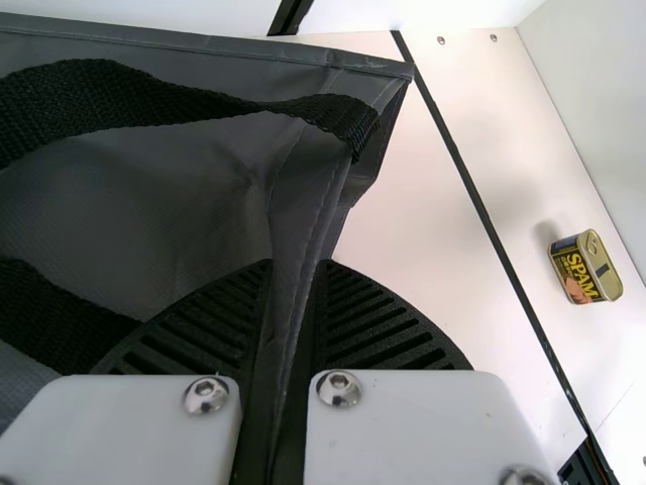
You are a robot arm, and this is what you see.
The physical width of the tin at (585,268) comes out to 7 centimetres.
The z-distance from the camera to the tin at (585,268) is 53 centimetres.
